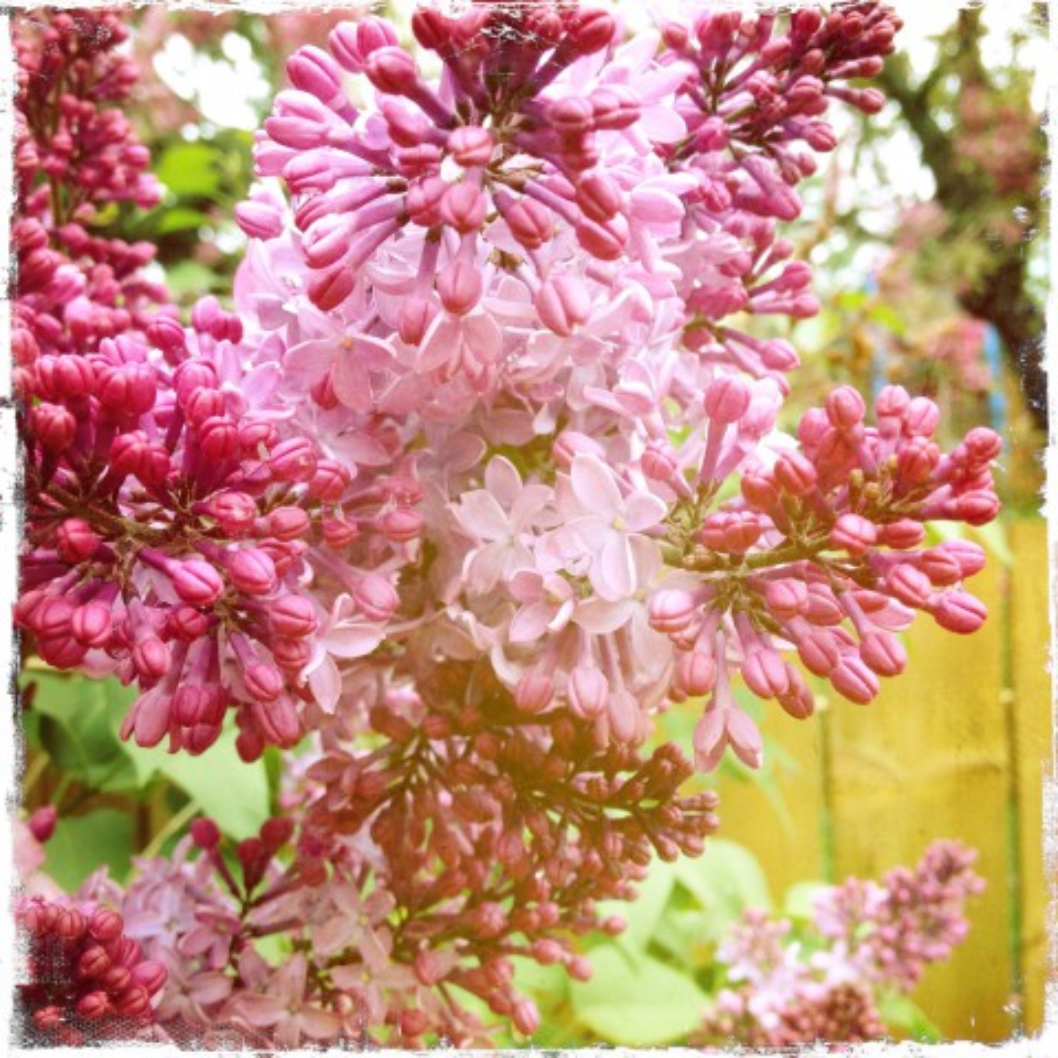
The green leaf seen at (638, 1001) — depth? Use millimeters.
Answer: Approximately 627 mm.
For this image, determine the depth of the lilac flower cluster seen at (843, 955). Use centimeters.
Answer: Approximately 68.1 cm.
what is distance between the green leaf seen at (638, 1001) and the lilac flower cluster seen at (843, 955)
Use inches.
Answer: Approximately 3.7 in.
